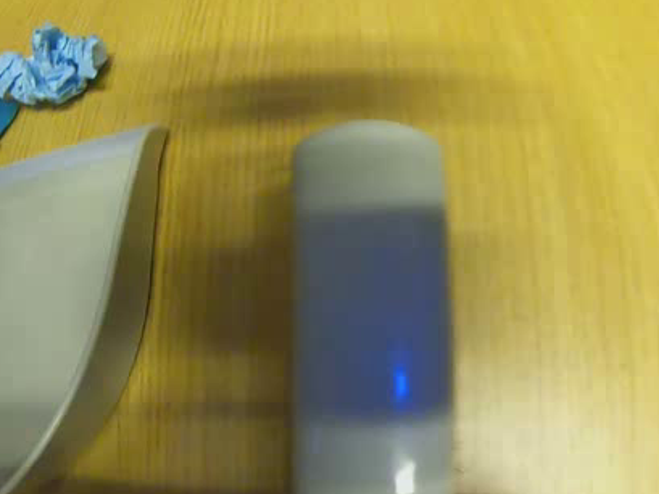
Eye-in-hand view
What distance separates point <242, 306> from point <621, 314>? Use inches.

~5.2 in

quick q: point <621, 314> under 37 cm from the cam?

Yes

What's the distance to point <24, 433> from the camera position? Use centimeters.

Maybe 15.3 cm.

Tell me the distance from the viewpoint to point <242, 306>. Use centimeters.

16.9 cm from the camera.

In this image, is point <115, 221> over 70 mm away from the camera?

Yes

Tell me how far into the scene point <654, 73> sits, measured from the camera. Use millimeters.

Roughly 195 mm from the viewpoint.

